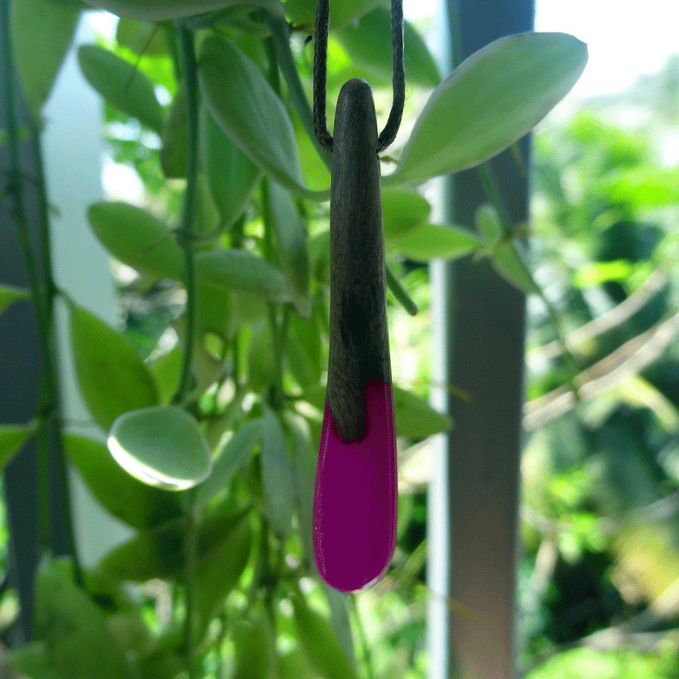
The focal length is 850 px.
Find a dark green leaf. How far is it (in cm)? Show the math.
Pixel: (250, 112)
Opposite edges: (204, 40), (310, 197)
Size in pixels = sqrt((310 - 204)**2 + (197 - 40)**2) = 189 px
True size ~ 2.8 cm
Distance from the camera = focal length * true size / size in pixels = 850 * 2.8 / 189 = 12.6 cm
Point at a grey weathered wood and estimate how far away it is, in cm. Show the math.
Pixel: (357, 262)
Opposite edges: (351, 440), (357, 78)
Size in pixels = sqrt((357 - 351)**2 + (440 - 78)**2) = 362 px
True size ~ 4.3 cm
Distance from the camera = focal length * true size / size in pixels = 850 * 4.3 / 362 = 10.1 cm
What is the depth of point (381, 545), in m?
0.106
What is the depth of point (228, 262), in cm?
14.4
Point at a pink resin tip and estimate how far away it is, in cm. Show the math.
Pixel: (357, 496)
Opposite edges: (345, 591), (373, 379)
Size in pixels = sqrt((373 - 345)**2 + (591 - 379)**2) = 214 px
True size ~ 2.6 cm
Distance from the camera = focal length * true size / size in pixels = 850 * 2.6 / 214 = 10.3 cm
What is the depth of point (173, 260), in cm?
17.2
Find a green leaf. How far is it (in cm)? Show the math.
Pixel: (490, 103)
Opposite edges: (385, 182), (576, 38)
Size in pixels = sqrt((576 - 385)**2 + (182 - 38)**2) = 239 px
True size ~ 3.1 cm
Distance from the camera = focal length * true size / size in pixels = 850 * 3.1 / 239 = 11.0 cm
